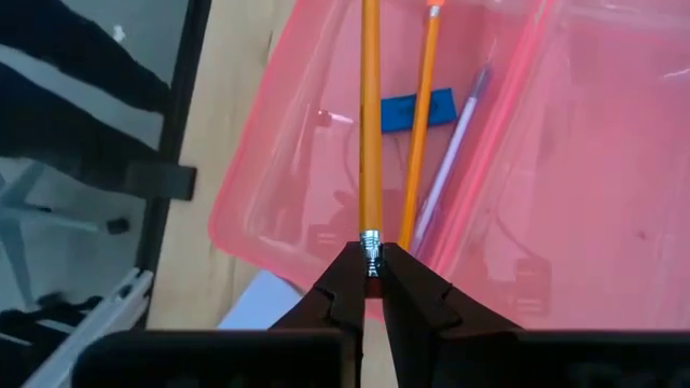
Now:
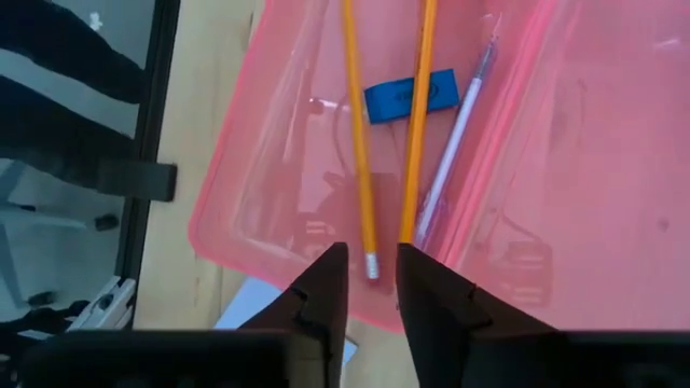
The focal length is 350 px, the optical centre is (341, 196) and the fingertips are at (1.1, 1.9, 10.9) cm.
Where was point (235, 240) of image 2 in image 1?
[249, 237]
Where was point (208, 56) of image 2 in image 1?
[229, 71]
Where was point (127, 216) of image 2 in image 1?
[148, 215]
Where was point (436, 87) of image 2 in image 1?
[435, 104]
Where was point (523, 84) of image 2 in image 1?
[514, 104]
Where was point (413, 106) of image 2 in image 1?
[415, 118]
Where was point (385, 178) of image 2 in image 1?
[388, 193]
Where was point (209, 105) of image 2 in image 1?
[229, 115]
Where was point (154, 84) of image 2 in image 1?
[179, 96]
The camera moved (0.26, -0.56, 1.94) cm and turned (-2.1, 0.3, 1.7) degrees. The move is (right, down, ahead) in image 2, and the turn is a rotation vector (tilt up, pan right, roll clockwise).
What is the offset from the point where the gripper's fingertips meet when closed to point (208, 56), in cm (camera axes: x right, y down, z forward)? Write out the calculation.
Match in image 1: (229, 71)
Lens distortion: small
With the camera's turn undone = (229, 71) rotated by (2.1, -0.3, -1.7) degrees = (222, 60)
Disparity in x = 222 - 208 = 14 px
Pixels from centre = 222 - 341 = -119 px
Depth = (focal length * move right - pixels from centre * move ahead) / disparity = (350 * 0.26 - (-119) * 1.94) / 14 = (91 - (-230.86)) / 14 = 321.86 / 14 = 23.0 cm
Right of the camera = (x - centre x) * depth / focal length = (208 - 341) * 23.0 / 350 = -8.7 cm
Down from the camera = (y - centre y) * depth / focal length = (56 - 196) * 23.0 / 350 = -9.2 cm
Offset = (right, down, depth) - fingertips = (-8.7, -9.2, 23.0) - (1.1, 1.9, 10.9) = (-9.8, -11.1, 12.1) cm
Between the fingers? no
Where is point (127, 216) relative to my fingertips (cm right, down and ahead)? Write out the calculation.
Match in image 1: (148, 215)
Lens distortion: small
With the camera's turn undone = (148, 215) rotated by (2.1, -0.3, -1.7) degrees = (146, 208)
Disparity in x = 146 - 127 = 19 px
Pixels from centre = 146 - 341 = -195 px
Depth = (focal length * move right - pixels from centre * move ahead) / disparity = (350 * 0.26 - (-195) * 1.94) / 19 = (91 - (-378.3)) / 19 = 469.3 / 19 = 24.7 cm
Right of the camera = (x - centre x) * depth / focal length = (127 - 341) * 24.7 / 350 = -15.1 cm
Down from the camera = (y - centre y) * depth / focal length = (216 - 196) * 24.7 / 350 = 1.4 cm
Offset = (right, down, depth) - fingertips = (-15.1, 1.4, 24.7) - (1.1, 1.9, 10.9) = (-16.2, -0.5, 13.8) cm
Between the fingers? no
